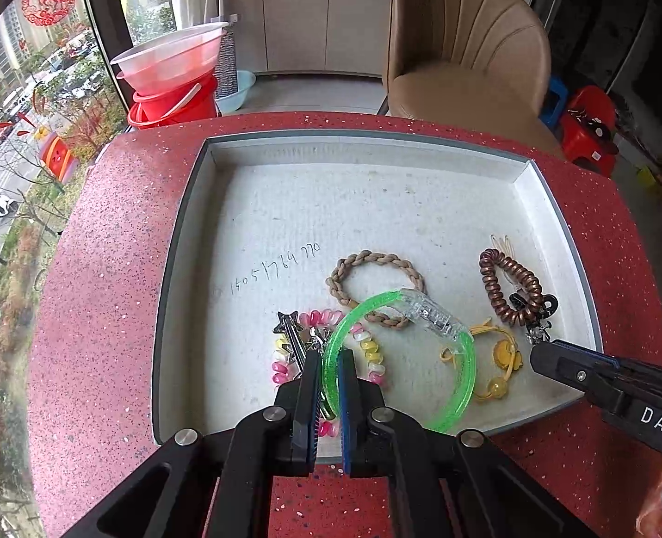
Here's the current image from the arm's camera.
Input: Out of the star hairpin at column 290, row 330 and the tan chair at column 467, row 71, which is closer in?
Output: The nearer one is the star hairpin.
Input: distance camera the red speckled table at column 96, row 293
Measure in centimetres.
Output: Somewhere near 16.6 centimetres.
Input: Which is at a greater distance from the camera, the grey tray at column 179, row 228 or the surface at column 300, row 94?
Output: The surface at column 300, row 94 is further.
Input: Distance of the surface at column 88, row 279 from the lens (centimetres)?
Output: 17.0 centimetres or so.
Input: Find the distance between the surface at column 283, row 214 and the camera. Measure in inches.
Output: It's roughly 7.8 inches from the lens.
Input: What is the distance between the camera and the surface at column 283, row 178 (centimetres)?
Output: It's about 21.2 centimetres away.
